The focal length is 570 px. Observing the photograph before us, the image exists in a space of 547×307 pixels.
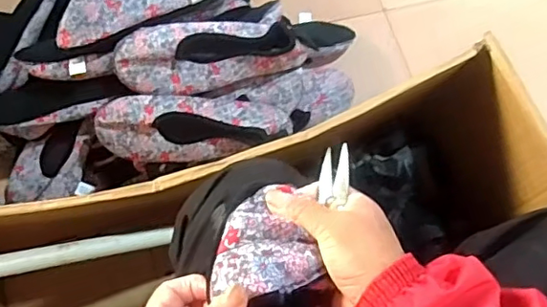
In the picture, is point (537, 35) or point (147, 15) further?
point (537, 35)

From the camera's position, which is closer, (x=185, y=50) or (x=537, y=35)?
(x=185, y=50)

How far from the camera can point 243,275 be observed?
0.366m

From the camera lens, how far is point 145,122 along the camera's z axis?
0.737m

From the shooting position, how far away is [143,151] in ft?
2.497

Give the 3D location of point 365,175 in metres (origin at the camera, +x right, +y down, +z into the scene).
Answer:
(0.130, 0.032, 0.822)

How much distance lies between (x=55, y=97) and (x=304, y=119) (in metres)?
0.348

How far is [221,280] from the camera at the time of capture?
0.372 metres

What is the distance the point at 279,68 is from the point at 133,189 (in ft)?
0.931

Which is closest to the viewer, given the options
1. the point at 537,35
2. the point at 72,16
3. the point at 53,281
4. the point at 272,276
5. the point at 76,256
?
the point at 272,276

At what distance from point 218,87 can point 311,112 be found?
14.6cm

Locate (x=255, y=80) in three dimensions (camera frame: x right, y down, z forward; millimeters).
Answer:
(-25, -101, 803)

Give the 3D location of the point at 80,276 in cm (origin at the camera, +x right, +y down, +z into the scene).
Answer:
(-27.6, 17.7, 79.9)

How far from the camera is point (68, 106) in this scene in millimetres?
774

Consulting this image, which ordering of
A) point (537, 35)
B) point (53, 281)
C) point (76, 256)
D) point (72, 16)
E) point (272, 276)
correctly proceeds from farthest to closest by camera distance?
point (537, 35), point (53, 281), point (72, 16), point (76, 256), point (272, 276)

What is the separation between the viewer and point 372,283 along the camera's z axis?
0.355 m

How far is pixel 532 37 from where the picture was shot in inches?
41.48

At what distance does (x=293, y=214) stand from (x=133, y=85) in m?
0.413

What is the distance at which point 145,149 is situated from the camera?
760mm

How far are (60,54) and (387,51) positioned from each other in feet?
1.840

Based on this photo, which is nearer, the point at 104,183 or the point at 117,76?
the point at 117,76

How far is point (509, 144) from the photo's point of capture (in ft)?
2.323

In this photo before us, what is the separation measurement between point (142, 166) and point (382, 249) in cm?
49.8
